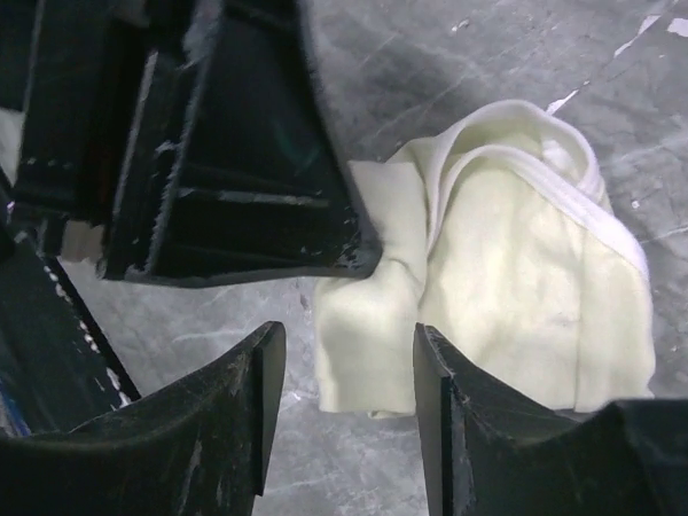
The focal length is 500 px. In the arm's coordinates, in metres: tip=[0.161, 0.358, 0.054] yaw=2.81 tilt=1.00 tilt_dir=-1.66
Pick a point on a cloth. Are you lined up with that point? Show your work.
Cloth: at (513, 264)
Going straight down, the gripper lands at: (373, 333)
Gap right in the picture ≈ 0.045 m
Gap up in the picture ≈ 0.023 m
Picture right, in the arm's axes = (cos(yaw), sin(yaw)) = (cos(2.81), sin(2.81)) = (-0.946, 0.326)
Picture up, in the arm's axes = (-sin(yaw), cos(yaw)) = (-0.326, -0.946)
Move = gap right × picture right + gap up × picture up = 0.045 × (-0.946, 0.326) + 0.023 × (-0.326, -0.946) = (-0.050, -0.007) m
New position = tip + move = (0.161, 0.358) + (-0.050, -0.007) = (0.111, 0.351) m
Distance to move = √((-0.050)² + (-0.007)²) = 0.050 m
Lined up (within 0.02 m)? 0.050 ≥ 0.02, so no
